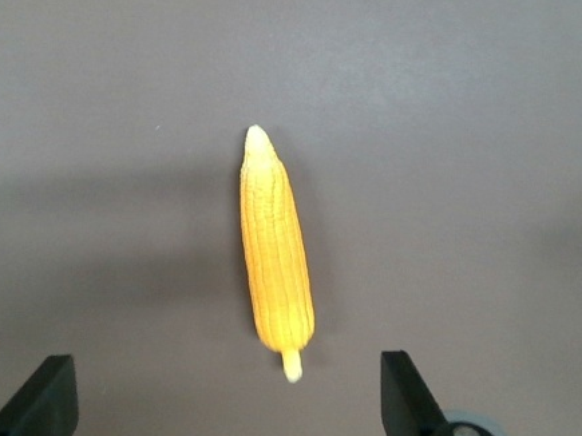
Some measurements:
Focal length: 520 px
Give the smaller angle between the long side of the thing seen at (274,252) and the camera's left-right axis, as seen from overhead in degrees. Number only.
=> 82
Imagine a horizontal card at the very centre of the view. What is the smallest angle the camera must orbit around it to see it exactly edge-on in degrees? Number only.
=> 79
